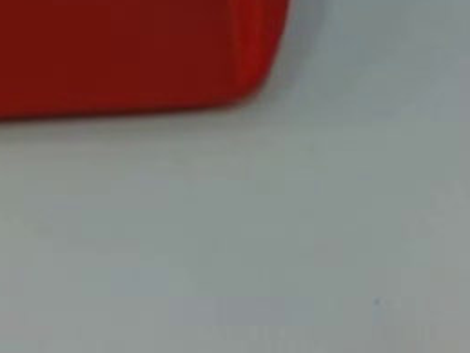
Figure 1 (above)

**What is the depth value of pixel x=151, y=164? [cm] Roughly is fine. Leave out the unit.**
51

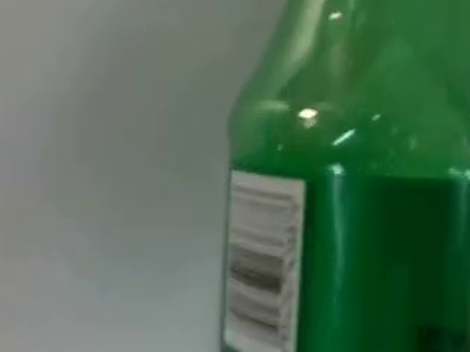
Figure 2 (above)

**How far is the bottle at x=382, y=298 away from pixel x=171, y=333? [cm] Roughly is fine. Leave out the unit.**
8

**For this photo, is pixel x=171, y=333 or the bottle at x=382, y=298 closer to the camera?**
bottle at x=382, y=298

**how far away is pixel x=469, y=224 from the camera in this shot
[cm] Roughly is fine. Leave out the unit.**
16

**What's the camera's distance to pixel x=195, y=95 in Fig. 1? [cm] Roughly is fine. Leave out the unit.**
53

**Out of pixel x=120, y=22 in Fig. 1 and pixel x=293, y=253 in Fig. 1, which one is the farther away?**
pixel x=120, y=22 in Fig. 1

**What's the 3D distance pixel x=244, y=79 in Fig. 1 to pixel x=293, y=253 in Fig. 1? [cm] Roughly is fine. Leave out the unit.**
10

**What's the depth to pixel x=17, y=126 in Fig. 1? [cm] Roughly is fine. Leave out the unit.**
53

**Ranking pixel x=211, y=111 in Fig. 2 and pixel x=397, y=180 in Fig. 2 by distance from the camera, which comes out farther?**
pixel x=211, y=111 in Fig. 2

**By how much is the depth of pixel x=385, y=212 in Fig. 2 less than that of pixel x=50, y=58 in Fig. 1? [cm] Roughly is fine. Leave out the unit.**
40

